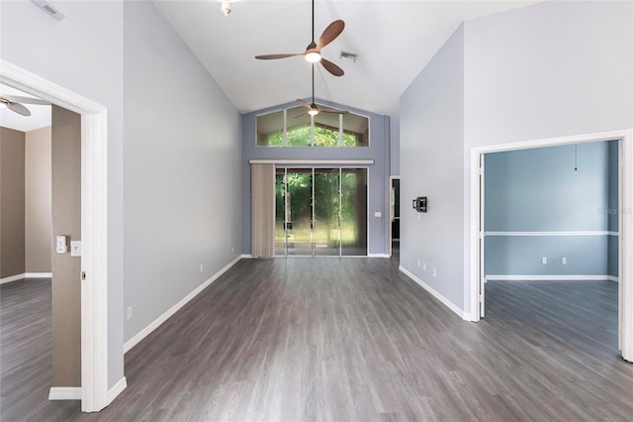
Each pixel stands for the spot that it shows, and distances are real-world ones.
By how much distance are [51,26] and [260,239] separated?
6415mm

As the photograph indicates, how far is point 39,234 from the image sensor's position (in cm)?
542

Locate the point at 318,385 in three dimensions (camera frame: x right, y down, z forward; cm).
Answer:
(2, 140, 222)

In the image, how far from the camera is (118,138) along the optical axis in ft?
7.18

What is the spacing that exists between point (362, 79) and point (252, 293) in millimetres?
4722

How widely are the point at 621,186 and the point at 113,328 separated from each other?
472 centimetres

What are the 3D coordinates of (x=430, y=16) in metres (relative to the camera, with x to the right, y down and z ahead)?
(1.46, -2.48, 3.54)

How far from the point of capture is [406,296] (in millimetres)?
4418

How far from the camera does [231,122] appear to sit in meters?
6.70

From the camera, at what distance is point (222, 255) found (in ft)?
19.5

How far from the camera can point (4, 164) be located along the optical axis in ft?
16.7

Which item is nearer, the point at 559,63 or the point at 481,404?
the point at 481,404

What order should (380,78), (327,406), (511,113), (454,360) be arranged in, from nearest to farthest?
(327,406) → (454,360) → (511,113) → (380,78)

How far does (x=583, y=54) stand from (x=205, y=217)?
5.45 meters

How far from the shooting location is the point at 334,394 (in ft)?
6.95

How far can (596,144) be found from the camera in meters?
4.96

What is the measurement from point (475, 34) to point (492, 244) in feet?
11.6

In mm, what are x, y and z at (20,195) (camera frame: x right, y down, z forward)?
(-5730, -297, 5355)

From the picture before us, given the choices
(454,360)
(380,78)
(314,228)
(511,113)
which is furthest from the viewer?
(314,228)

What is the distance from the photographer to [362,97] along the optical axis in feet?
22.4

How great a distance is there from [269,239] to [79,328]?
5.70 metres

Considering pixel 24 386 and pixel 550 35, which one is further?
pixel 550 35
